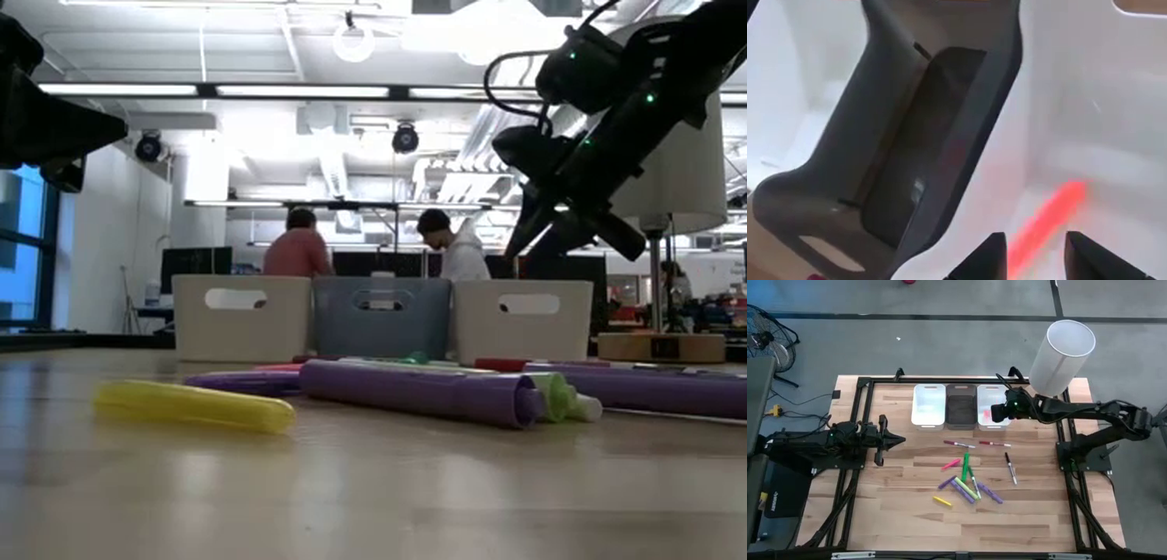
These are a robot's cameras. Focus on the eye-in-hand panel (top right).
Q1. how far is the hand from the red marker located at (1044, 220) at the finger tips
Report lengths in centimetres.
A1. 10.7

